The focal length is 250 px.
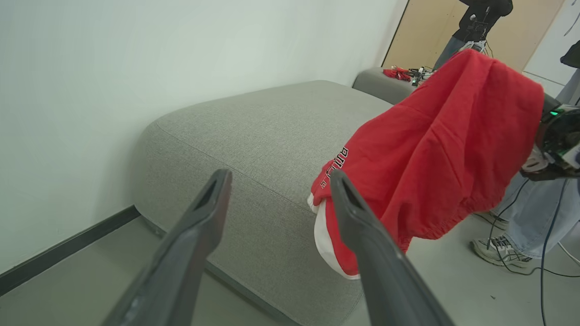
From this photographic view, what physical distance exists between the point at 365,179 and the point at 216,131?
34.0 centimetres

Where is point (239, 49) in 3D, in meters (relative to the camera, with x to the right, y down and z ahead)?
(-0.148, -0.335, 0.724)

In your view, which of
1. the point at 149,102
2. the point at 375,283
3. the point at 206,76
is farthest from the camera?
the point at 206,76

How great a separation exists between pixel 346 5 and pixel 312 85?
0.613 meters

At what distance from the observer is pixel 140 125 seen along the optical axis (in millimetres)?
545

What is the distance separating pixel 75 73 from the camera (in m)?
0.385

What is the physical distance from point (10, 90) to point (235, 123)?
357 millimetres

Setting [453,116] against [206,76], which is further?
[206,76]

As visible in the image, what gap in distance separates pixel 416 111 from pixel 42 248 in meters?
0.696

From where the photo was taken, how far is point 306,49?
3.688 ft

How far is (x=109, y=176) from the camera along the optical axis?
52.8cm

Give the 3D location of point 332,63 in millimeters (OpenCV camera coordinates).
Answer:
(269, -616, 1547)

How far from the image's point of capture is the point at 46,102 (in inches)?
14.34

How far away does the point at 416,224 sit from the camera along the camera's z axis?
9.00 inches

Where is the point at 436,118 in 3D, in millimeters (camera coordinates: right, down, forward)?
(130, -40, 222)

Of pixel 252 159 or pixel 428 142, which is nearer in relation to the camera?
pixel 428 142

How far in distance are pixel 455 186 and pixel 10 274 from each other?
72.0 centimetres

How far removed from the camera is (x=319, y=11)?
41.73 inches

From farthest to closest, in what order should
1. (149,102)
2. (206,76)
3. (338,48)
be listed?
(338,48)
(206,76)
(149,102)

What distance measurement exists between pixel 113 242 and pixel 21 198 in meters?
0.234

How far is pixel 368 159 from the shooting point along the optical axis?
0.260 meters

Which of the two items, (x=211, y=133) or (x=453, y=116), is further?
(x=211, y=133)

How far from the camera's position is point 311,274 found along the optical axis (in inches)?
16.10
